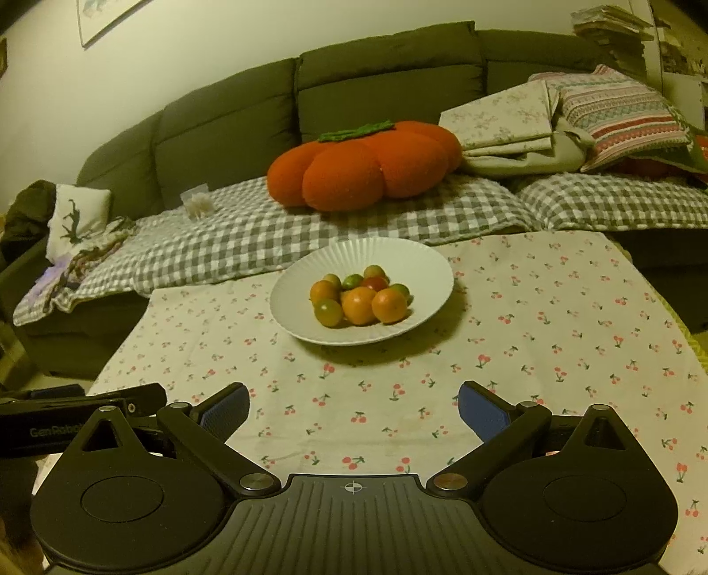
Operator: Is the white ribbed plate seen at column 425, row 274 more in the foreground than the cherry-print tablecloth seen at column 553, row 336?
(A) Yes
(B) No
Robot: (B) No
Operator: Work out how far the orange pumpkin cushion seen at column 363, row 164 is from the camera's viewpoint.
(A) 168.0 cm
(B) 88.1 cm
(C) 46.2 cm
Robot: (C) 46.2 cm
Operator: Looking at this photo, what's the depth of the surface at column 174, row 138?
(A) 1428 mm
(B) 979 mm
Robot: (B) 979 mm
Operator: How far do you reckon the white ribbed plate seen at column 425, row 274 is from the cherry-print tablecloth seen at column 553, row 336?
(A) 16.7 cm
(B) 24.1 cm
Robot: (A) 16.7 cm
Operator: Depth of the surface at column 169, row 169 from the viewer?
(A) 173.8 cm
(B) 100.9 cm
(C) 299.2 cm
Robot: (B) 100.9 cm
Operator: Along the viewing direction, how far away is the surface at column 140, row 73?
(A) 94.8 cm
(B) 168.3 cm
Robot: (A) 94.8 cm
